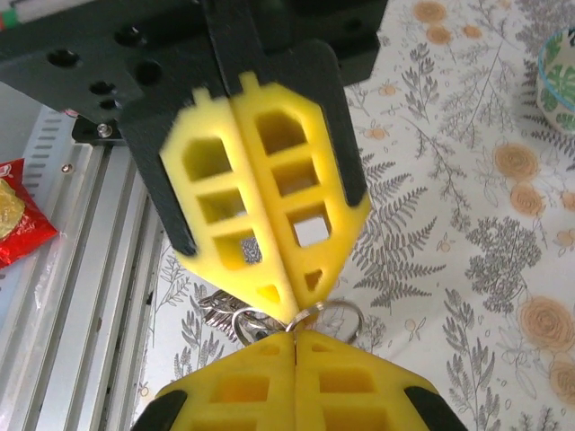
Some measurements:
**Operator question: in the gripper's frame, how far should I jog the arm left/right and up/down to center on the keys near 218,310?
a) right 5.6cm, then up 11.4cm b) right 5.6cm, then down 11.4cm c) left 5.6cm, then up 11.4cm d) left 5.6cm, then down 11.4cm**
d)

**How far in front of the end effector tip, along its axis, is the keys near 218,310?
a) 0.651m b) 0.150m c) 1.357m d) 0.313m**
b)

